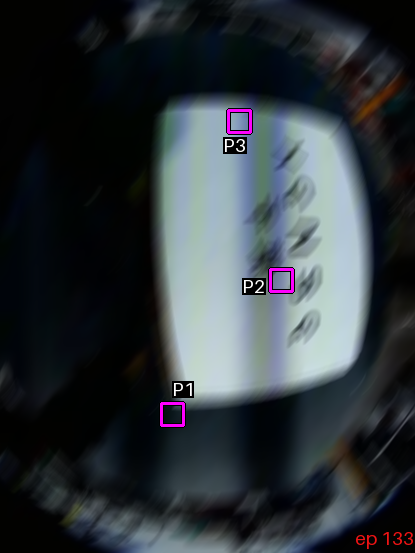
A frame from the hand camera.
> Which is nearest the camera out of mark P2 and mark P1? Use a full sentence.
Comparing mark P2 and mark P1, the smaller distance from the camera belongs to mark P2.
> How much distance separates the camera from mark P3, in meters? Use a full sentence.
The camera's distance to mark P3 comes out to 0.077 m.
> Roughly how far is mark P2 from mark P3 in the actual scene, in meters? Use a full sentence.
The straight-line distance between mark P2 and mark P3 is 0.095 m.
